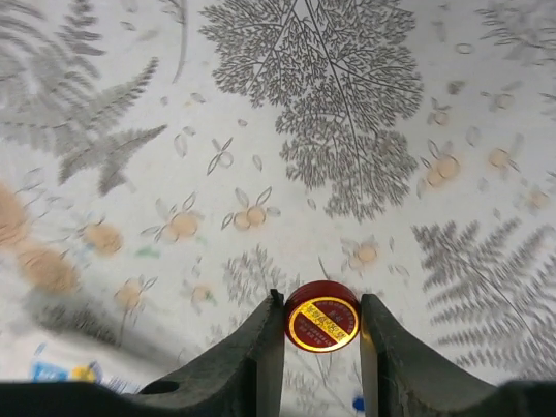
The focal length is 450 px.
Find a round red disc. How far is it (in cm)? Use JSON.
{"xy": [321, 305], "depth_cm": 13.8}
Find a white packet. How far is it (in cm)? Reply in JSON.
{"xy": [35, 356], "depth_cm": 24.5}
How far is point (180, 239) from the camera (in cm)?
23.0
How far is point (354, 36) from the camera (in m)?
0.183
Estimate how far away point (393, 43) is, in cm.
18.5
